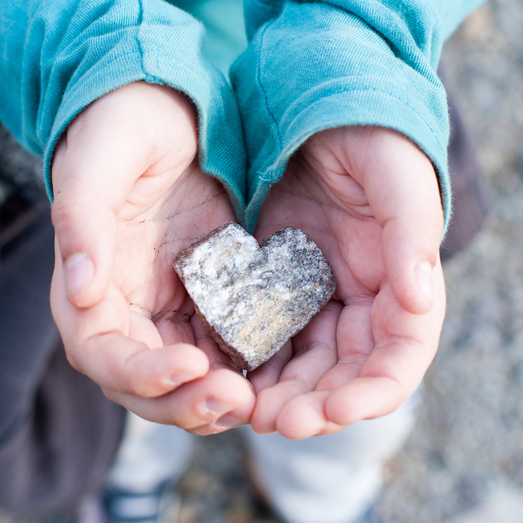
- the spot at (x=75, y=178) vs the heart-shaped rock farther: the heart-shaped rock
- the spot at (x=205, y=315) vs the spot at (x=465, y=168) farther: the spot at (x=465, y=168)
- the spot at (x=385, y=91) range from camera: 22 cm
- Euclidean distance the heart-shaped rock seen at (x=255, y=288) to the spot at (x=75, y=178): 8 cm
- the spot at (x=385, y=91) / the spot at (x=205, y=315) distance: 9 cm
